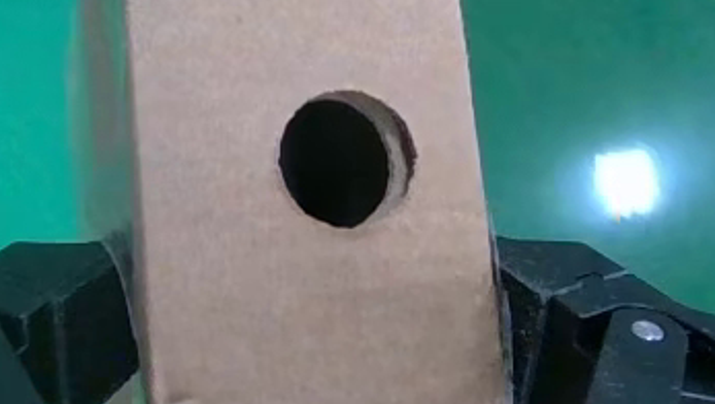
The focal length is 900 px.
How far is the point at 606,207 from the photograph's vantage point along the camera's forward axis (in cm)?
66.3

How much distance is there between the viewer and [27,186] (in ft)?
1.832

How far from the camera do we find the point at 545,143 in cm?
66.0

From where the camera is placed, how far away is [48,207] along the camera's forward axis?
1.844 ft

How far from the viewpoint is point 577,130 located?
2.200 ft
